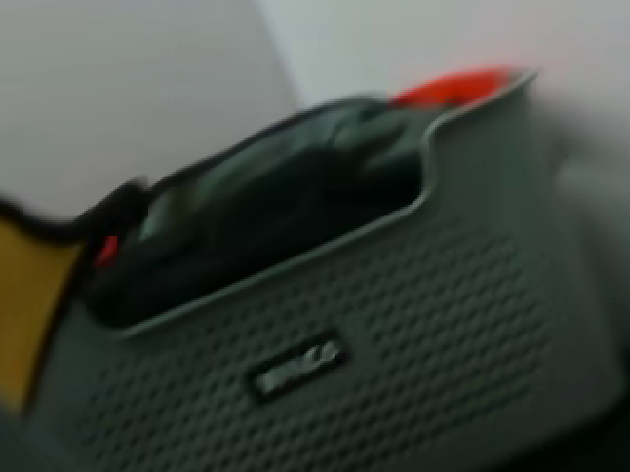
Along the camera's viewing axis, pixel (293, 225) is 63.0 cm out.
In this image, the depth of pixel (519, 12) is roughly 78.7 cm.
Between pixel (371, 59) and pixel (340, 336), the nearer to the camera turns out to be pixel (340, 336).
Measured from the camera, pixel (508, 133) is 65.1 cm away.
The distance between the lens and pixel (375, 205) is 63.9 cm.
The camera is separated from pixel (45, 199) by 89.3 cm.
